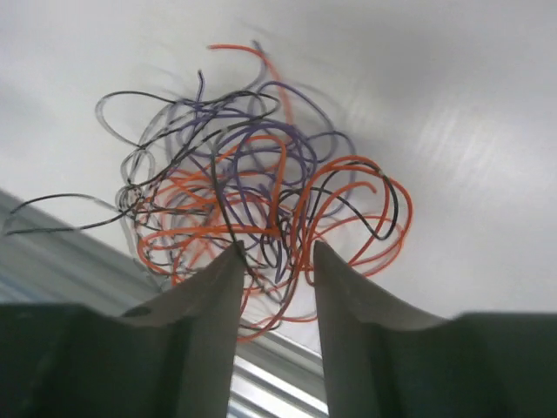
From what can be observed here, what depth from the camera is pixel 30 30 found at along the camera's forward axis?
25.8 cm

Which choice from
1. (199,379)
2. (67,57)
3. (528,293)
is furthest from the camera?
(67,57)

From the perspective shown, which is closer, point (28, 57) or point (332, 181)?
point (332, 181)

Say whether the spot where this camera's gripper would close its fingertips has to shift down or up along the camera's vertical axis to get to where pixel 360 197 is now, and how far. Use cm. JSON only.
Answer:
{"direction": "up", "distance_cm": 2.6}

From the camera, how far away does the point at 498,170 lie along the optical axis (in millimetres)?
198

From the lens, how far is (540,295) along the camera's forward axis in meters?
0.208

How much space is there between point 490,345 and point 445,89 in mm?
198

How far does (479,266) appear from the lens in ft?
0.701

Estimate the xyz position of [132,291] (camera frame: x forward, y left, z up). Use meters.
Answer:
(0.300, 0.133, -0.073)

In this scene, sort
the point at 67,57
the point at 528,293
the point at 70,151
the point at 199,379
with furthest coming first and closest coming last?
the point at 70,151 > the point at 67,57 > the point at 528,293 > the point at 199,379

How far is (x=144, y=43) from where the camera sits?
23.6cm

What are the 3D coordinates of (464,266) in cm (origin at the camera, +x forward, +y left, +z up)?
(21.6, -11.6, -3.7)

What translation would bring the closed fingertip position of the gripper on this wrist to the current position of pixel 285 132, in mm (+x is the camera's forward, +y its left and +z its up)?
(74, -3, 68)

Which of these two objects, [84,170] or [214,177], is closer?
[214,177]

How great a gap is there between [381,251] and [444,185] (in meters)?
0.057

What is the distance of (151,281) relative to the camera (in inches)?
11.47

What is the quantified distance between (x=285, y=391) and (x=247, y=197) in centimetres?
16.9

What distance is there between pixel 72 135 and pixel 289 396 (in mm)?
280

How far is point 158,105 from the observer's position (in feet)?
0.803

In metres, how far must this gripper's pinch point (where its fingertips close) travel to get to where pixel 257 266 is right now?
0.112

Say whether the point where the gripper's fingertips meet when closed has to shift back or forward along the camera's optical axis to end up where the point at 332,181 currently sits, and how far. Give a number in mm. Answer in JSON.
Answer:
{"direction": "forward", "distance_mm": 76}

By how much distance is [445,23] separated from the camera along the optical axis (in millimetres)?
189

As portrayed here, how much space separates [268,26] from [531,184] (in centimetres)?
18.3

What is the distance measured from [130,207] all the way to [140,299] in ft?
0.278

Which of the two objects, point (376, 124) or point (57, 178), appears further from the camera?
point (57, 178)

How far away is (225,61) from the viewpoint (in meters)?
0.224

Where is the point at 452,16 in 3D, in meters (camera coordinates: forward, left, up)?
(0.187, -0.094, 0.106)
